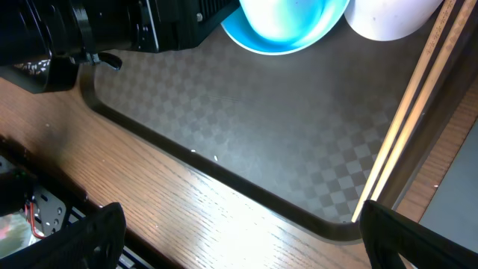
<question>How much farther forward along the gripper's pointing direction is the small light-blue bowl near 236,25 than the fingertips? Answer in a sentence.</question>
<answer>Looking down the gripper's axis, the fingertips are behind the small light-blue bowl near 236,25 by 18.1 centimetres.</answer>
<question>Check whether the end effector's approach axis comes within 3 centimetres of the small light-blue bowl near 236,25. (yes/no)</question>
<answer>No.</answer>
